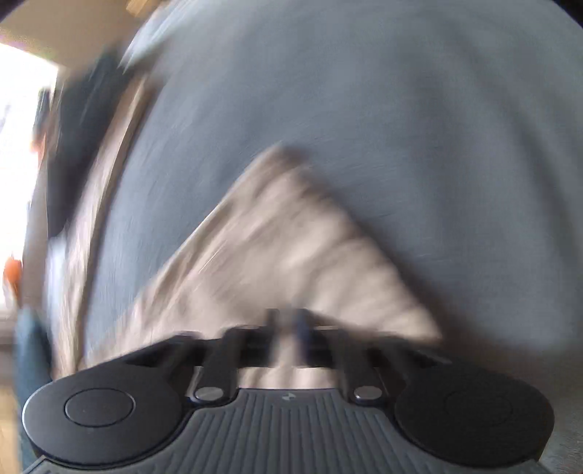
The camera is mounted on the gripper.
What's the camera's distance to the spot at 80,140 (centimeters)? Depth: 42.6 centimeters.
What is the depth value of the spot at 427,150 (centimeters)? Somewhere near 11.9 centimeters.
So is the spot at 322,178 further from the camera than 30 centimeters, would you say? No.
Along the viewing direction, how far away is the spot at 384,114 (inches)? 5.2 inches or so.
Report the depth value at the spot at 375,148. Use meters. Maybe 0.134 meters.
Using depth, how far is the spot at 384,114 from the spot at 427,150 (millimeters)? Straight line: 34 millimeters.
